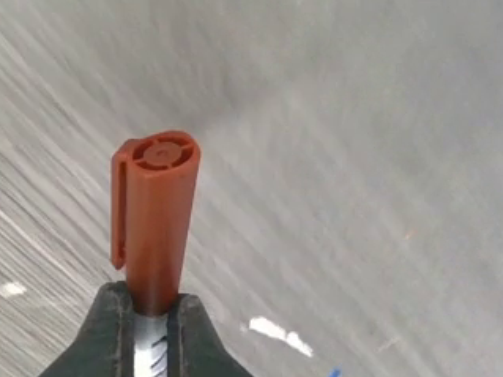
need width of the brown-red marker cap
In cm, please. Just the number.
1.4

